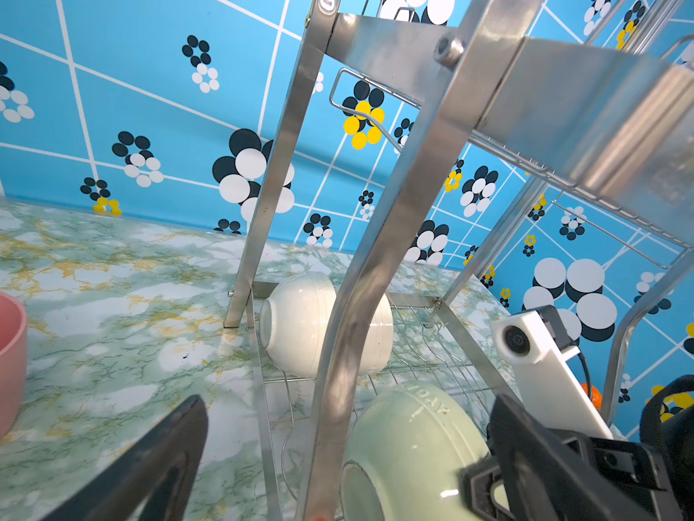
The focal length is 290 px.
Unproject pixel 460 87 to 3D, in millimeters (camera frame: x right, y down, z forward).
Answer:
(40, -58, 101)

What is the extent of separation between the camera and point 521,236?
93.1cm

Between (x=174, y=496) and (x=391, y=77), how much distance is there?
0.185m

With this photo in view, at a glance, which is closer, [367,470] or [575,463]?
[575,463]

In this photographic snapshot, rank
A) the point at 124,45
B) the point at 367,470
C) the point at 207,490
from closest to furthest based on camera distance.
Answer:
the point at 367,470
the point at 207,490
the point at 124,45

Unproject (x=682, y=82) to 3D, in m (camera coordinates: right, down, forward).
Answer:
(0.084, -0.042, 0.072)

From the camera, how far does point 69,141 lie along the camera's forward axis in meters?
0.427

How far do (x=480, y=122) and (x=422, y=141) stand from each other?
0.073ft

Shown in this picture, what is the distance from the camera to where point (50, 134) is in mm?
415

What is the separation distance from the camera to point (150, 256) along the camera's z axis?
17.53 inches

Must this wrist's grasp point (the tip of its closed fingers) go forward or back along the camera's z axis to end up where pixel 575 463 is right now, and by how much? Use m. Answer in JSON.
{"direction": "back", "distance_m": 0.027}

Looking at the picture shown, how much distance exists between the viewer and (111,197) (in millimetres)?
490

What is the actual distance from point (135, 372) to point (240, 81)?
1.404ft

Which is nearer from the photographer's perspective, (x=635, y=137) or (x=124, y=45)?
(x=635, y=137)

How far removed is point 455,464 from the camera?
0.181 metres

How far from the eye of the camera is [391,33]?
0.156 meters

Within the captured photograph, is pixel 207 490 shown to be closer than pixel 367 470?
No

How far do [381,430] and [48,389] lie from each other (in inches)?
12.29

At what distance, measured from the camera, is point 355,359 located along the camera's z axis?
0.161 metres

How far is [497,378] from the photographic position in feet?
1.575

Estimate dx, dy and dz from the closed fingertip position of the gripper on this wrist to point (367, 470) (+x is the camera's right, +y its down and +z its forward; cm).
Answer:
(1.5, 8.6, 10.4)

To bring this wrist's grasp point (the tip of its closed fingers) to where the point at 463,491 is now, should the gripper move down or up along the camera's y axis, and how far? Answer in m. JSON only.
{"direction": "down", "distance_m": 0.077}

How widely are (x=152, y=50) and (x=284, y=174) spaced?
319 millimetres

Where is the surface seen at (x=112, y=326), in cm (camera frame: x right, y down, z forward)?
(-27.6, 7.1, 34.2)

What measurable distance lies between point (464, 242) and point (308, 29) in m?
0.833

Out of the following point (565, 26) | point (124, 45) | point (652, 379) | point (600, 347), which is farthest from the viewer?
point (600, 347)

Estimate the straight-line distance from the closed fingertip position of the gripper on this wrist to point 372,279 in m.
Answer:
0.061
